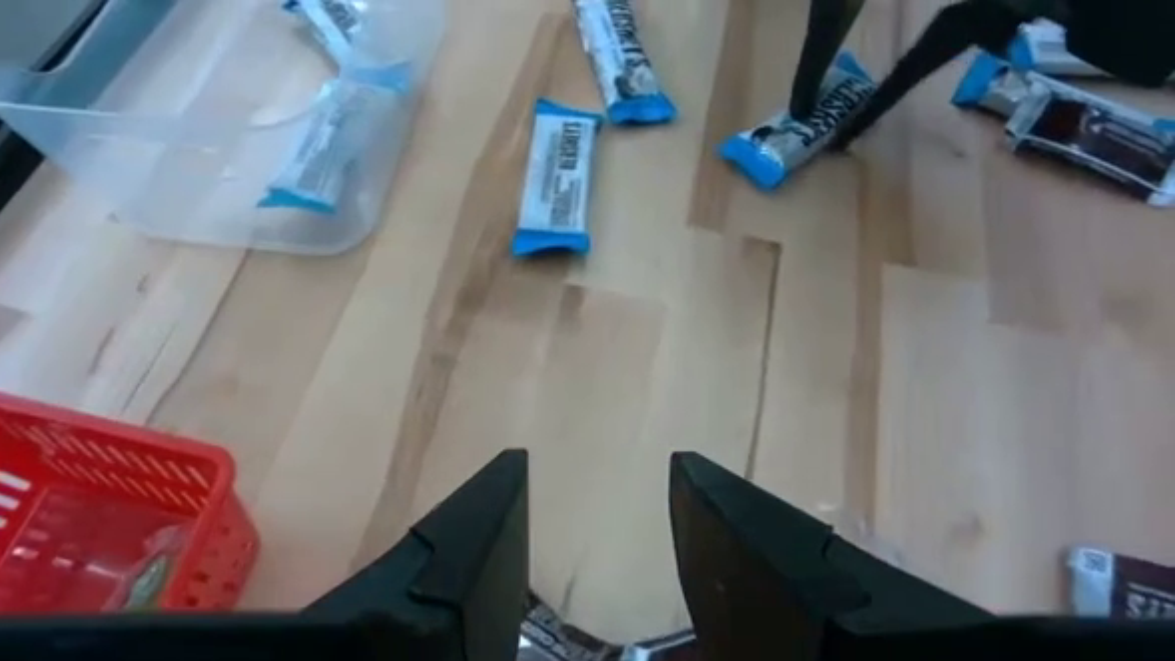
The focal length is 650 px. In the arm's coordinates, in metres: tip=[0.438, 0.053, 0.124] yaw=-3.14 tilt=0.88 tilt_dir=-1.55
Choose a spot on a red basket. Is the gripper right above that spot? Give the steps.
Red basket: at (42, 488)
Where the gripper would land: (581, 611)
Error right in the picture: about -0.196 m
Error up in the picture: about 0.041 m
Picture right, in the arm's axes = (cos(yaw), sin(yaw)) = (cos(-3.14), sin(-3.14)) = (-1.000, -0.002)
Picture up, in the arm's axes = (-sin(yaw), cos(yaw)) = (0.002, -1.000)
Move = error right * picture right + error up * picture up = -0.196 * (-1.000, -0.002) + 0.041 * (0.002, -1.000) = (0.196, -0.041) m
New position = tip + move = (0.438, 0.053) + (0.196, -0.041) = (0.634, 0.012) m
Distance to move = sqrt(0.196^2 + (-0.041)^2) = 0.200 m
Lined up (within 0.02 m)? 0.200 >= 0.02, so no
